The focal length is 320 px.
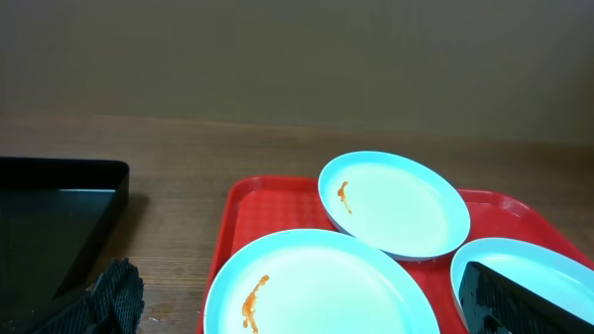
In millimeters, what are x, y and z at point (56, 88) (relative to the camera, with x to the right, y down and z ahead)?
(-418, -136, 559)

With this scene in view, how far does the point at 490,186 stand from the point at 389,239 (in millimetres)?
260

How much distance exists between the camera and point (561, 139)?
722 millimetres

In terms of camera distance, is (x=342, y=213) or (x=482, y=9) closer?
(x=342, y=213)

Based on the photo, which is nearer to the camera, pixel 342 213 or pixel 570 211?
pixel 342 213

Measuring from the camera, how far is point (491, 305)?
79 millimetres

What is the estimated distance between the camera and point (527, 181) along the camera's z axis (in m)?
0.540

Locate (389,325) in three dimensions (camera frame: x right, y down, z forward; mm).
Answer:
(78, 135, 271)

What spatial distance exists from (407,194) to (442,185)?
4.7 cm

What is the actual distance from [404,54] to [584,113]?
46.0 centimetres

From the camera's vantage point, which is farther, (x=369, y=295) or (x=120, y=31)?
(x=120, y=31)

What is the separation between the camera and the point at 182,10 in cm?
51.4

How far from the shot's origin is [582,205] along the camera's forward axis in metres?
0.492

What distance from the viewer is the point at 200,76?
0.570m

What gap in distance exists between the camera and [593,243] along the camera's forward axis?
0.413 meters

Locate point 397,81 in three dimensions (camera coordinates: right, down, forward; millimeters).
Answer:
(190, -162, 608)

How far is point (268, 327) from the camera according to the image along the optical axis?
259mm

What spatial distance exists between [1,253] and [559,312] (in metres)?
0.401

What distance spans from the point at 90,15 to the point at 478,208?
654 millimetres

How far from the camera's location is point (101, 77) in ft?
1.824

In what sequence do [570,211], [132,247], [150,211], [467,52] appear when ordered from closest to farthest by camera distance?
[132,247] < [150,211] < [570,211] < [467,52]

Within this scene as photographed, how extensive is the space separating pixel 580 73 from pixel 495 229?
48.0cm

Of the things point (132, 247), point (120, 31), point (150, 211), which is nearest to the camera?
point (132, 247)
